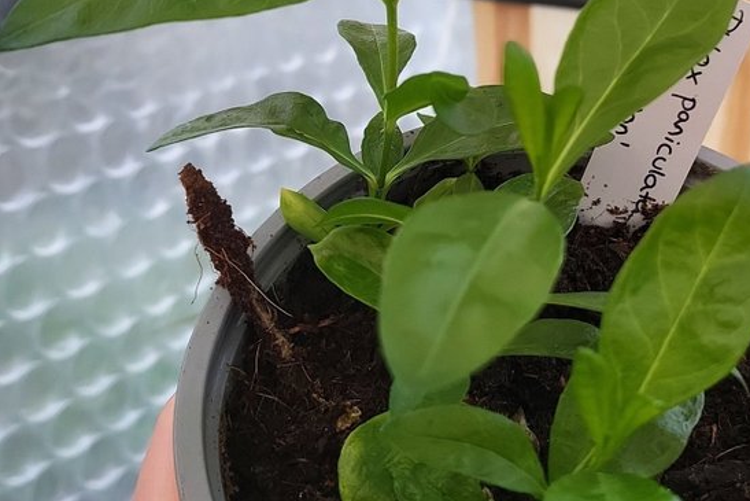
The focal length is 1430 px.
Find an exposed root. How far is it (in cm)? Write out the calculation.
Position in the image: (231, 254)
Endpoints: (185, 164), (284, 358)
Size in the image = sqrt((284 - 185)^2 + (358 - 164)^2) = 218 px
True size ≈ 3.8 cm
Depth = focal length * true size / size in the image = 1430 * 3.8 / 218 = 24.9 cm
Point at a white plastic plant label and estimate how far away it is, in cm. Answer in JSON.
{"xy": [665, 133], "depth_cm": 27.4}
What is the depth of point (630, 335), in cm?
20.6
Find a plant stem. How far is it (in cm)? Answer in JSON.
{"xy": [391, 61], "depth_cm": 24.2}
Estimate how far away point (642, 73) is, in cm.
21.7
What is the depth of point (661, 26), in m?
0.22
